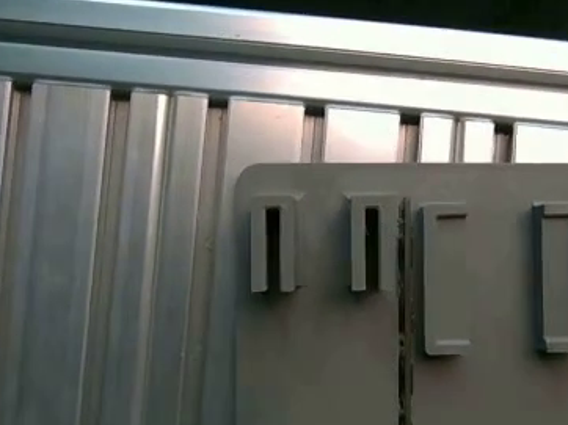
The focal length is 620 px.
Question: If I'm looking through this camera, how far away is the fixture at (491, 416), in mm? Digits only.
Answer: 241

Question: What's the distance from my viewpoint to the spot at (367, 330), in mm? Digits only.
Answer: 246

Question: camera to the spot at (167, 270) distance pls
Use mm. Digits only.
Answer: 258

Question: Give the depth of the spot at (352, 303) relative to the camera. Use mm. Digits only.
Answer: 247

